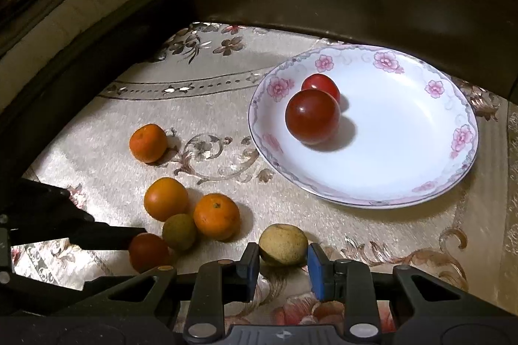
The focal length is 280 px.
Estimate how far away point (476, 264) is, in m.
0.149
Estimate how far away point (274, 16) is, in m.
0.312
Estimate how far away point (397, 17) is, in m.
0.235
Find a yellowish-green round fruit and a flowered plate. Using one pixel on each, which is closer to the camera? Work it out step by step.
Yellowish-green round fruit: pixel (282, 243), depth ≈ 14.1 cm
Flowered plate: pixel (404, 145), depth ≈ 20.3 cm
Comparison: 14.1 < 20.3
Answer: yellowish-green round fruit
